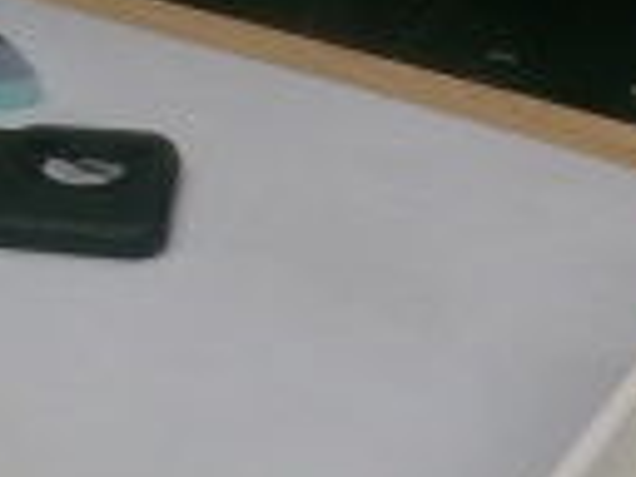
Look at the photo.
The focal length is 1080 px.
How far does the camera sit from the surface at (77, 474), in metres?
The depth is 0.260 metres.
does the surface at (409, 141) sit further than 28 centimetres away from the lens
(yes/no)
yes
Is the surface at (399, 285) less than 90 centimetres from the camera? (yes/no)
yes
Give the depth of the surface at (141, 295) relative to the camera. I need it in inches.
That's 13.1 inches.
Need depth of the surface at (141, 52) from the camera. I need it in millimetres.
That's 522 millimetres.
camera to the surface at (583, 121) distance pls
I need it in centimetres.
Its depth is about 54.8 centimetres.
